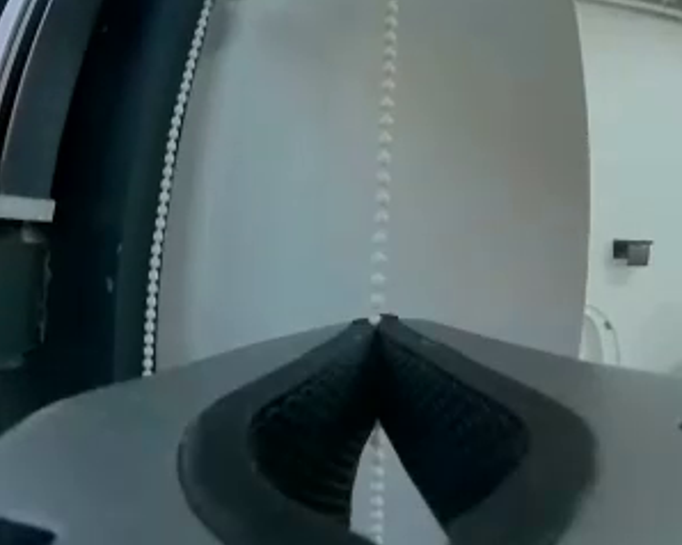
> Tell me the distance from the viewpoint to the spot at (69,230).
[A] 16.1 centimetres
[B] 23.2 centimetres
A
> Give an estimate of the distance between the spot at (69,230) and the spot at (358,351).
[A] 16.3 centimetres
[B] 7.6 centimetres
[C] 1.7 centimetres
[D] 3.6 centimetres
A
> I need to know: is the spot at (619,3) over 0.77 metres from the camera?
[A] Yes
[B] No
A
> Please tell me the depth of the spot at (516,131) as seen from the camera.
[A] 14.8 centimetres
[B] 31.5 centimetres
A
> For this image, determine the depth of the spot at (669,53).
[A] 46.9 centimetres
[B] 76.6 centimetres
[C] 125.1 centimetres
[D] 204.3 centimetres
C
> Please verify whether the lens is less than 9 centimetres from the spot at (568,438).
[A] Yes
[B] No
A
